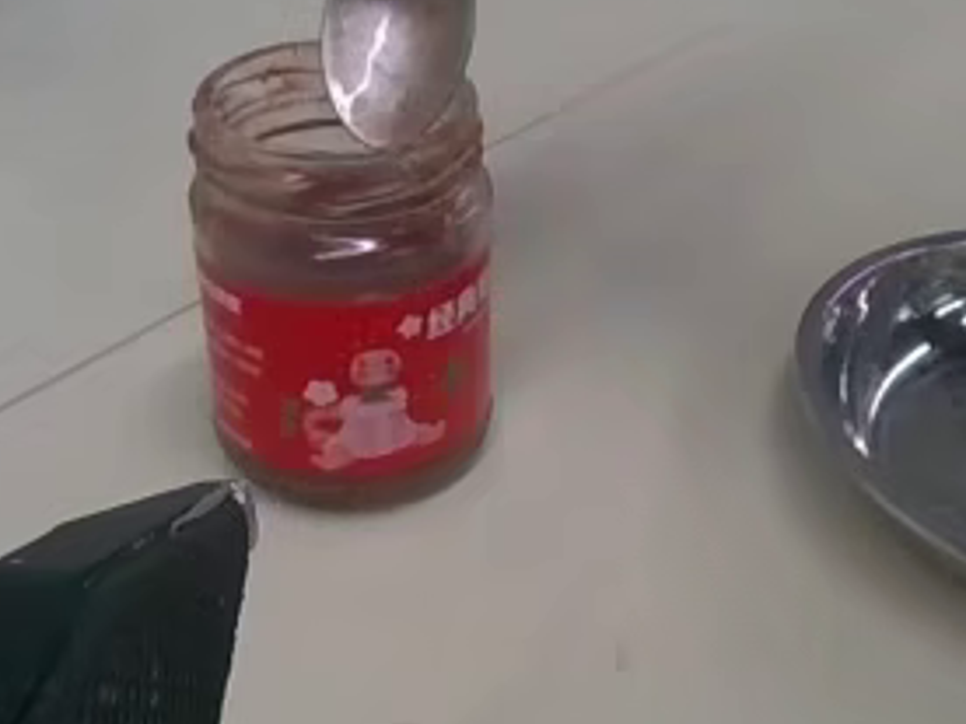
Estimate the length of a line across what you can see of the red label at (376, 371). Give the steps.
Real size ≈ 5.2 cm
Edges: (214, 382), (486, 365)
Apparent size = √((486 - 214)² + (382 - 365)²) = 273 px
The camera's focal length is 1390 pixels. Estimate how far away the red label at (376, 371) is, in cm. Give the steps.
Distance = focal length × real size / apparent size = 1390 × 5.2 / 273 = 26.5 cm
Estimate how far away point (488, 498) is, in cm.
28.5
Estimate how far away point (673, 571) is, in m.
0.27
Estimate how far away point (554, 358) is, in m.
0.33
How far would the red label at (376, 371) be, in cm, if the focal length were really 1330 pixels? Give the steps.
Distance = focal length × real size / apparent size = 1330 × 5.2 / 273 = 25.3 cm
